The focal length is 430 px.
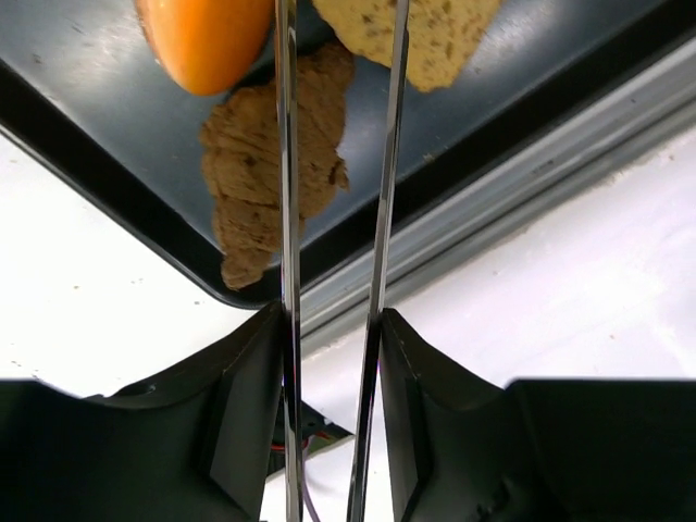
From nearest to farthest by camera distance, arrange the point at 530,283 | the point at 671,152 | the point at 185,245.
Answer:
the point at 185,245
the point at 671,152
the point at 530,283

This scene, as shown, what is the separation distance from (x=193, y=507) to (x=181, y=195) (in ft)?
0.661

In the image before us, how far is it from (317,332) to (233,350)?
232 mm

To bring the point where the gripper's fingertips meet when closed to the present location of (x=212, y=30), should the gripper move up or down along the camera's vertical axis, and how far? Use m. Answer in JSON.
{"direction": "up", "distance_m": 0.106}

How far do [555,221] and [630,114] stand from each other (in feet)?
0.254

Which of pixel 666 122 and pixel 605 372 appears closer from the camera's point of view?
pixel 666 122

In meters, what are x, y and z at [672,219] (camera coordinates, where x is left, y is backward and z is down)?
(-0.236, -0.307, -0.033)

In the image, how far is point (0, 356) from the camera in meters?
0.291

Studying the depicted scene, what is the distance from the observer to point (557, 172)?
279 millimetres

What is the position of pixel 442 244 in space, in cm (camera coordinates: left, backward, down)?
(-6.6, -30.0, -1.5)

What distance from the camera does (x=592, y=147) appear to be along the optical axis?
27.3 centimetres

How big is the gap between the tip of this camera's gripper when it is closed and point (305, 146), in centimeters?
8.3

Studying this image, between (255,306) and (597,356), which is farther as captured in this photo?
(597,356)

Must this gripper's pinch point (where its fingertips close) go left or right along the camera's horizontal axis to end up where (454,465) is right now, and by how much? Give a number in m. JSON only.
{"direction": "right", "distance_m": 0.019}

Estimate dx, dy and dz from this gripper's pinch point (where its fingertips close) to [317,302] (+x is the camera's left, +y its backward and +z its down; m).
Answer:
(0.017, -0.164, 0.011)

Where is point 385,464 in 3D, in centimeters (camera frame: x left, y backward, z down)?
(-4.0, -45.1, 21.2)

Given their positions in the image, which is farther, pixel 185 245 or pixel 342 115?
pixel 185 245

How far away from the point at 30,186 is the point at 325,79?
0.169m

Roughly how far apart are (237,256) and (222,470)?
0.127m

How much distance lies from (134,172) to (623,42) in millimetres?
271

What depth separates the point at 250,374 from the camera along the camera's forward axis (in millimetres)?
98

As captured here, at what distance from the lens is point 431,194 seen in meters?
0.249

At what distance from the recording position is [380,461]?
1.468 feet

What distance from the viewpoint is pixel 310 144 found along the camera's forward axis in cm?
19.4

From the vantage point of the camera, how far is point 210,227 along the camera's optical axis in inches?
10.12

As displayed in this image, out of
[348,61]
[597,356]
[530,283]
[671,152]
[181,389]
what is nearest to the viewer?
[181,389]

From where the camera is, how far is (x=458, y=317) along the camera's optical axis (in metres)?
0.333
